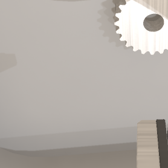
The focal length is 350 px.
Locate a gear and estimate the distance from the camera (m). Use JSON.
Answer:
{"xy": [147, 4], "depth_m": 0.146}

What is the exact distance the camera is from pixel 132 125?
20.8 centimetres

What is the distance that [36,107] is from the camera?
204mm

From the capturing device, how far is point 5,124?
0.21 meters

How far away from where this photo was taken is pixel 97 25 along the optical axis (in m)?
0.17

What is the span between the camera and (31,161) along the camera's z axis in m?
0.23

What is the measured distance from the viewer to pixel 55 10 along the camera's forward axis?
0.533ft

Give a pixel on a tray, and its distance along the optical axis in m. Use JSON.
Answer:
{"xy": [68, 98], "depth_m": 0.197}

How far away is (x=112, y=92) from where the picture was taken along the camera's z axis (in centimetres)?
19.3

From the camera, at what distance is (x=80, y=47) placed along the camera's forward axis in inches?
6.88
